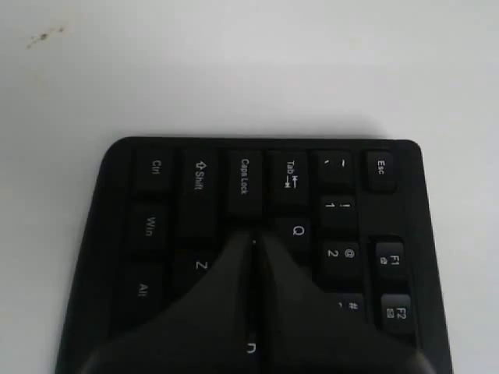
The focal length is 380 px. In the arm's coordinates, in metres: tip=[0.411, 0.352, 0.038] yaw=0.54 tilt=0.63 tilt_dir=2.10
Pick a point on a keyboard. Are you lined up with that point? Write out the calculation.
Keyboard: at (344, 202)
Going straight down, the gripper lands at: (249, 278)
Error right in the image ≈ 0.038 m
Error up in the image ≈ 0.031 m
Image right, in the arm's axes = (cos(yaw), sin(yaw)) = (cos(0.54), sin(0.54)) = (0.858, 0.514)
Image up, in the arm's axes = (-sin(yaw), cos(yaw)) = (-0.514, 0.858)
Move = error right * image right + error up * image up = 0.038 * (0.858, 0.514) + 0.031 * (-0.514, 0.858) = (0.017, 0.046) m
Target = tip + move = (0.411, 0.352) + (0.017, 0.046) = (0.428, 0.398) m
Distance to move = sqrt(0.017^2 + 0.046^2) = 0.049 m
Lined up (within 0.02 m)? 0.049 >= 0.02, so no
